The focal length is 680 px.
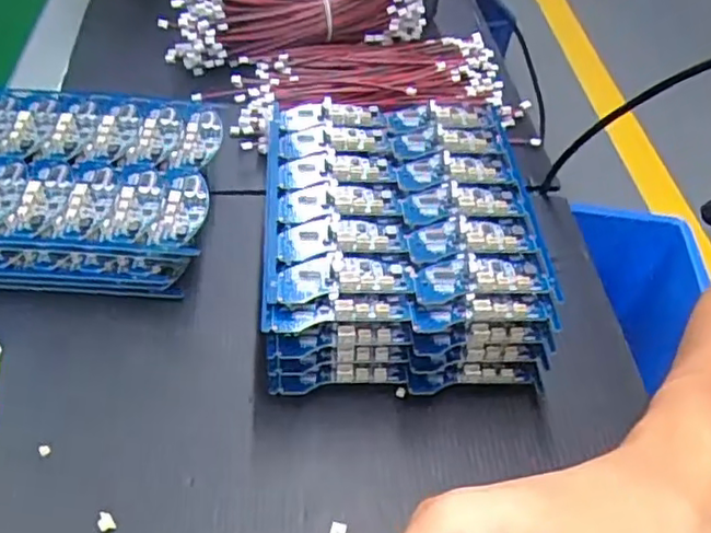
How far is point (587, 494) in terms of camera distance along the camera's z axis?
0.20 meters

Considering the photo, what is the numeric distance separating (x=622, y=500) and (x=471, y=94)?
1.290 feet

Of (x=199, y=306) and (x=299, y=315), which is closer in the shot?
(x=299, y=315)

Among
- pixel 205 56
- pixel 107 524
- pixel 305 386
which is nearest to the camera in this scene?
pixel 107 524

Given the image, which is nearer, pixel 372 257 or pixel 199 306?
pixel 372 257

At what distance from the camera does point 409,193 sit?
37.3cm

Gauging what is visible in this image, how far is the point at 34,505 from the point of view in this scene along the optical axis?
0.31 metres

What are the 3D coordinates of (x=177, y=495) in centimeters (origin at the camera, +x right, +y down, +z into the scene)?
(-8.3, 10.6, 31.7)

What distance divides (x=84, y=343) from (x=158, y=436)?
0.229 feet

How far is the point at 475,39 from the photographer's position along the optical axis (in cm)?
59.6

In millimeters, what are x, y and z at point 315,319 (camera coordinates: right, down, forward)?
(-19, 25, 321)

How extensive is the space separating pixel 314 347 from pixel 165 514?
0.10 meters

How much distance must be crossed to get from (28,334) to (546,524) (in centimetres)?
28.9

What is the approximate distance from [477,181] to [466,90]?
0.597 feet

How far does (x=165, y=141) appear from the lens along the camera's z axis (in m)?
0.42

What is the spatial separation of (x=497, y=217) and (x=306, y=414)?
0.472ft

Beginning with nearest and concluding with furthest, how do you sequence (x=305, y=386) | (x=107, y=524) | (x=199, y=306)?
1. (x=107, y=524)
2. (x=305, y=386)
3. (x=199, y=306)

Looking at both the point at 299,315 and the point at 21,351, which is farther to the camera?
the point at 21,351

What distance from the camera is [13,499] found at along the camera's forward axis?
0.31 meters

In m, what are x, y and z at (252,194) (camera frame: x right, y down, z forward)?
(-0.070, -0.049, 0.457)

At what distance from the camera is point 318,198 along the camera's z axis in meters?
0.36

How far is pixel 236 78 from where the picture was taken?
1.703ft

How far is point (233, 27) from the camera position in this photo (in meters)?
0.52
